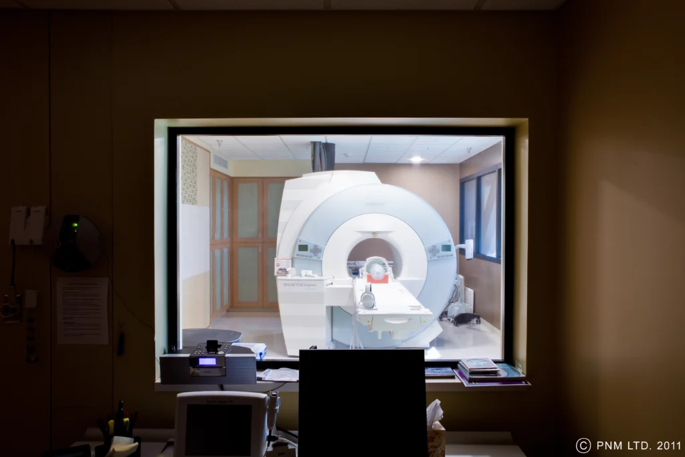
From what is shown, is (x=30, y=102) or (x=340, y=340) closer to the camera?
(x=30, y=102)

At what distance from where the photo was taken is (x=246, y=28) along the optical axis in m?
1.69

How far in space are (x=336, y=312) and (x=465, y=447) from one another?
894mm

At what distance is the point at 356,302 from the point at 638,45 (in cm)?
151

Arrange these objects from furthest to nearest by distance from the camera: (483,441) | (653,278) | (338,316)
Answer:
(338,316) → (483,441) → (653,278)

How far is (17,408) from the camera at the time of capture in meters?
1.73

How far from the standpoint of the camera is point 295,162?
2.12 metres

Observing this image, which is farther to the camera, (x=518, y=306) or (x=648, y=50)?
(x=518, y=306)

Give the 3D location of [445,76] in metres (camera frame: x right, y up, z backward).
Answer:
(0.43, 0.63, -1.68)

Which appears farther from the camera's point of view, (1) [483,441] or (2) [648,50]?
(1) [483,441]

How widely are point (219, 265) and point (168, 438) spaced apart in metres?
0.87

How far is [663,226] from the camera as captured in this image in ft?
3.76

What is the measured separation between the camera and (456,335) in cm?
204

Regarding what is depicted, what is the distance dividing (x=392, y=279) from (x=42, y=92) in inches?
73.3

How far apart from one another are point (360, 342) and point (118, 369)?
115 centimetres

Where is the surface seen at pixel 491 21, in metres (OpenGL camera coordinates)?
(0.62, 0.86, -1.68)

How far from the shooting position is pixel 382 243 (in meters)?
2.25

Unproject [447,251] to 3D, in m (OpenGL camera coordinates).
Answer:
(0.57, -0.13, -2.20)

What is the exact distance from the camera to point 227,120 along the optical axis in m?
1.74

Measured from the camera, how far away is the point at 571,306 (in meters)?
1.61

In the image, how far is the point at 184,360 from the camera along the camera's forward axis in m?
1.70

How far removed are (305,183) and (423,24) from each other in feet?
3.16

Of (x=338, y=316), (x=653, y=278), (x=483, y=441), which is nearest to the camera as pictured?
(x=653, y=278)
